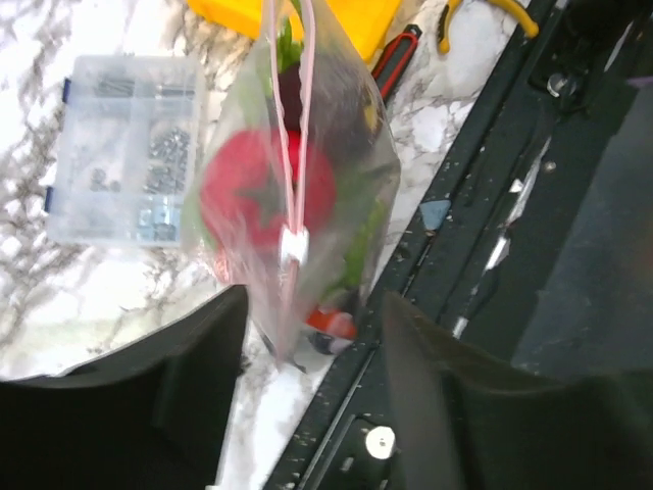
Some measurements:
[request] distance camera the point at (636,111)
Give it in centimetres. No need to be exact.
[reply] 44 centimetres
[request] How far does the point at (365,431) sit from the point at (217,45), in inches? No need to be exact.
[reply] 18 inches
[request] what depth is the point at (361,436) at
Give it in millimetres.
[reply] 387 millimetres
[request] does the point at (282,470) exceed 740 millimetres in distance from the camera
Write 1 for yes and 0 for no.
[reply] 0
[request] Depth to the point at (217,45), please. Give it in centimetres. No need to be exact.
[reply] 47 centimetres
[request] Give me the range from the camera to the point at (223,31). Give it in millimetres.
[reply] 468 millimetres
